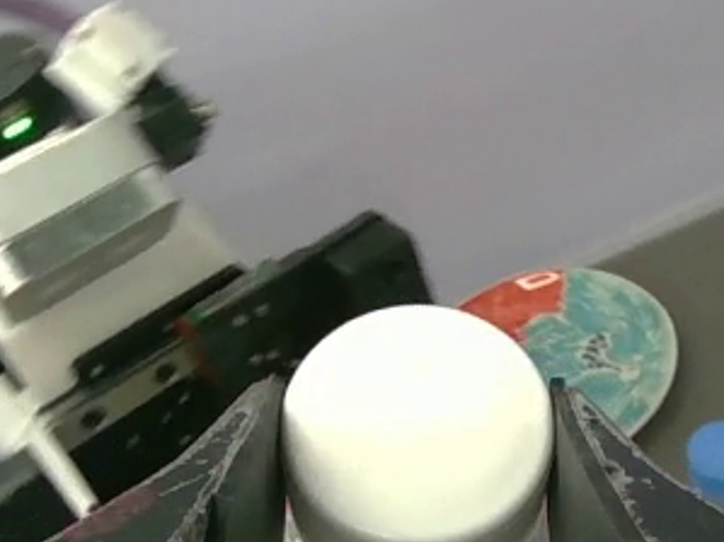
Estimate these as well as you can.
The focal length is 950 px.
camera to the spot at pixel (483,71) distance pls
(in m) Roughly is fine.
0.80 meters

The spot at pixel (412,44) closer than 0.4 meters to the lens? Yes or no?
No

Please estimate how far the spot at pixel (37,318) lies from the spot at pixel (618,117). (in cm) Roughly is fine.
73 centimeters

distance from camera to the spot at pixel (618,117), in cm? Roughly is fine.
85 centimeters

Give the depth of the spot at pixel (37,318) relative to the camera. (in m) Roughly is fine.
0.21 meters

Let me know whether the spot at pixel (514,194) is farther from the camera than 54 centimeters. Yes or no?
Yes

